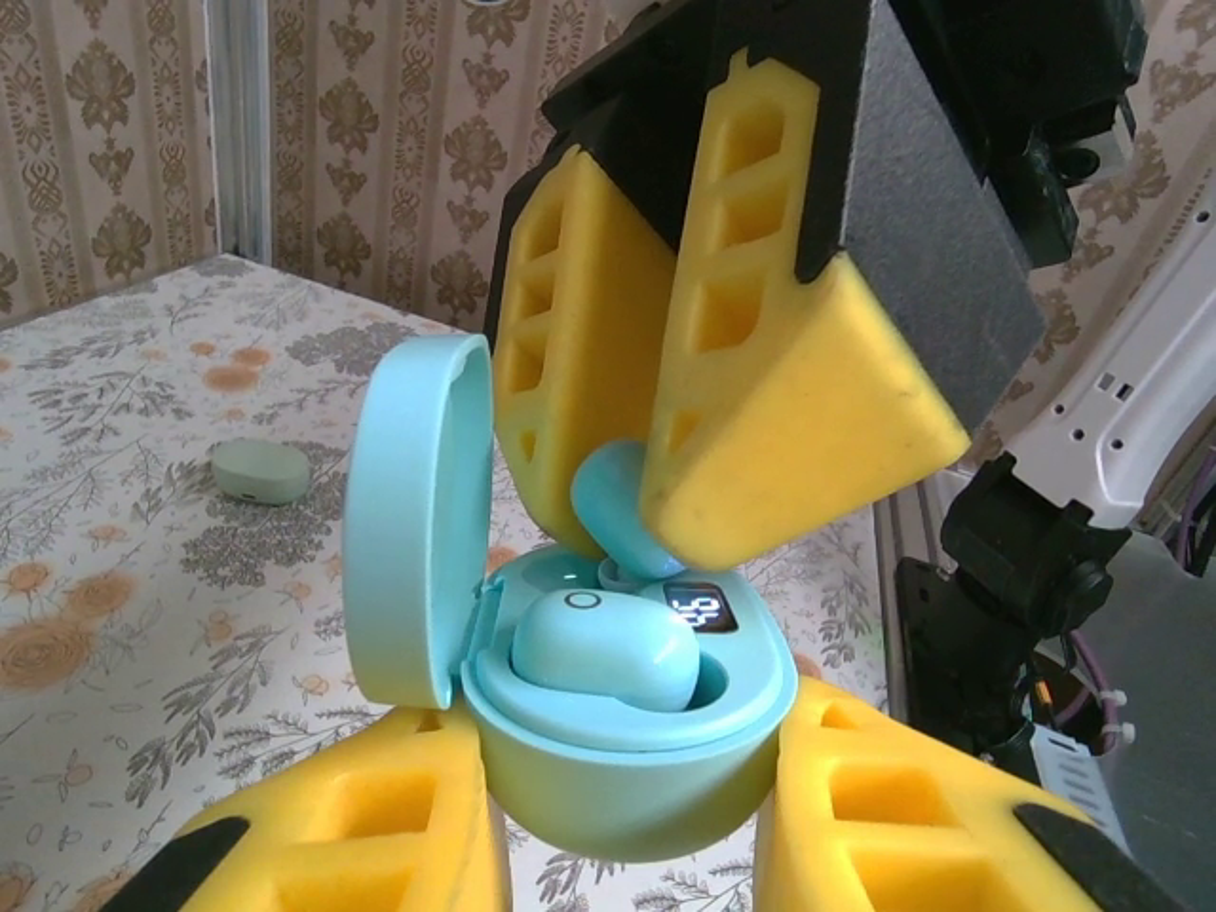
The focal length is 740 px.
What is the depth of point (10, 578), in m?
0.386
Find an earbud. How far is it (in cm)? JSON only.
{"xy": [584, 641], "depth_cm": 7.8}
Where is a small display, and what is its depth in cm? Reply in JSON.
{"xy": [703, 607], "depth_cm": 9.7}
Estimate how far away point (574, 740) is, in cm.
7.1
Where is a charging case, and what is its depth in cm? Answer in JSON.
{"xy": [614, 779], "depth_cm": 7.0}
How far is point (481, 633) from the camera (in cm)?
8.7
